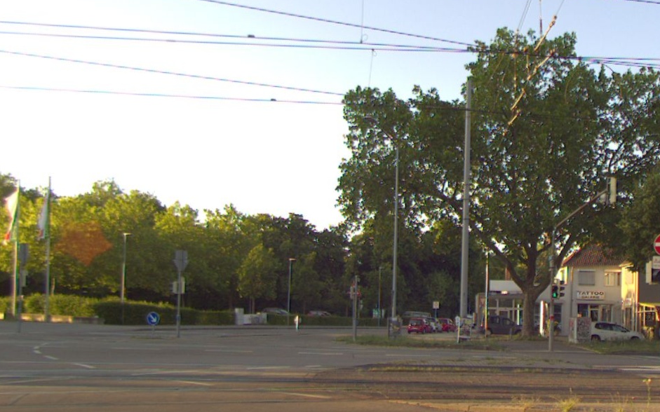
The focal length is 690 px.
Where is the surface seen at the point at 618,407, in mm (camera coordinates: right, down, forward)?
(3632, 2421, 8069)

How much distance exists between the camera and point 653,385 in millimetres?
11113

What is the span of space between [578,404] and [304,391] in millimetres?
3945

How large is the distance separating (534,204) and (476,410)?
27556mm

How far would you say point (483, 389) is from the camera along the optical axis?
10.4 metres

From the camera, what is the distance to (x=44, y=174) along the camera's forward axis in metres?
54.0

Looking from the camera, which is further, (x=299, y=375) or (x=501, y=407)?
(x=299, y=375)

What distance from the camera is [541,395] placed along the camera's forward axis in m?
9.44

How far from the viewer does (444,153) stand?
35.2 meters

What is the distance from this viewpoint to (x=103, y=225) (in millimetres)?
75025

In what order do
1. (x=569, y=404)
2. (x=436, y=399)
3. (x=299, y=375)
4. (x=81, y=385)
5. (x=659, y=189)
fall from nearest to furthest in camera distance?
1. (x=569, y=404)
2. (x=436, y=399)
3. (x=81, y=385)
4. (x=299, y=375)
5. (x=659, y=189)

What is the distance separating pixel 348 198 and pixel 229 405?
32.6m

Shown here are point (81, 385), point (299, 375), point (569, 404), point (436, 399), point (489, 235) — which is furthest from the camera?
point (489, 235)

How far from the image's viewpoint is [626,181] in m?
37.4

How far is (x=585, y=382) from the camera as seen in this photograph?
11.5 metres

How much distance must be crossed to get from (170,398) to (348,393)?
7.81ft

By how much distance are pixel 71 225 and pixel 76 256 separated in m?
3.35

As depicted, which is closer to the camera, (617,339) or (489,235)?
(617,339)

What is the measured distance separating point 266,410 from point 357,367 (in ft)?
19.5

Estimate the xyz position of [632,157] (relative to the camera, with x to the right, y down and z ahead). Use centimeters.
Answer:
(1782, -292, 3919)

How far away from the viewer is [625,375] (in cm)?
1275

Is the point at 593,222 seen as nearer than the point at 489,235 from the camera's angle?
No

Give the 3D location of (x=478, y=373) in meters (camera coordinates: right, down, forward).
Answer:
(2.82, 3.06, 12.67)
